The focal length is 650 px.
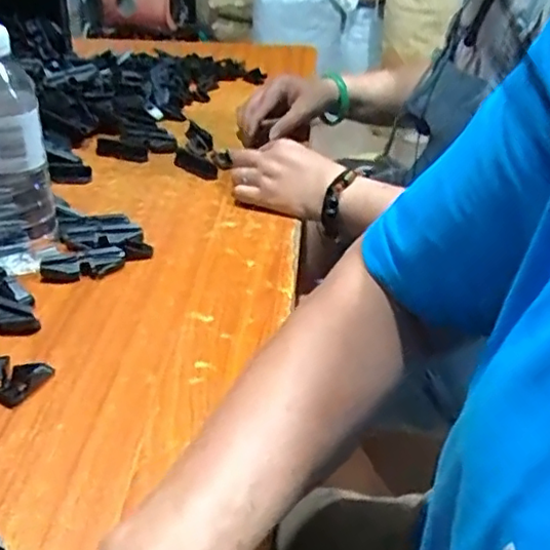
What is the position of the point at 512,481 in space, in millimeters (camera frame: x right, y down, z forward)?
(84, 73, 240)

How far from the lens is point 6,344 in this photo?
0.49 meters

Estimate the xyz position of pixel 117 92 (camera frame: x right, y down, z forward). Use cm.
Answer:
(-23.9, -27.6, 95.5)

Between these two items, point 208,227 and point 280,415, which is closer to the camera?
point 280,415

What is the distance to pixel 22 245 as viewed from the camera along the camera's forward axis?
0.59 m

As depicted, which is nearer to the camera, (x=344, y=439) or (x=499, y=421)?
(x=499, y=421)

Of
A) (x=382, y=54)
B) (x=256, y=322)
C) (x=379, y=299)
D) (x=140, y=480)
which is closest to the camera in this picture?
(x=379, y=299)

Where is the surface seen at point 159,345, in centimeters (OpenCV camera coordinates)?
(-9.1, 5.5, 50.7)

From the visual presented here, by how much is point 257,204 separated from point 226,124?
23.7cm

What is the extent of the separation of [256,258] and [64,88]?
16.36 inches

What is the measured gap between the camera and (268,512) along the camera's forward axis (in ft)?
0.95

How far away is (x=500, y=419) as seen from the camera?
0.830ft

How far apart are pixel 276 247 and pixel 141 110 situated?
41.0cm

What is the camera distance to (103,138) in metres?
0.84

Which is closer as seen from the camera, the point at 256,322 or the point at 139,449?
the point at 139,449

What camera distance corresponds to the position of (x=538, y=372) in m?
0.24

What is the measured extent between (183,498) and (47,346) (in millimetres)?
253

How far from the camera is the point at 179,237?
647mm

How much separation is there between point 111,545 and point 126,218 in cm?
42.8

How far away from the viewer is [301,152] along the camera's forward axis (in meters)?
0.70

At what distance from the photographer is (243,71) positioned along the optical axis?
1.17 m

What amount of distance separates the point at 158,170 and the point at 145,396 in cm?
39.8

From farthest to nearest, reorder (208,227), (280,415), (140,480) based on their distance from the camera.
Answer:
(208,227), (140,480), (280,415)
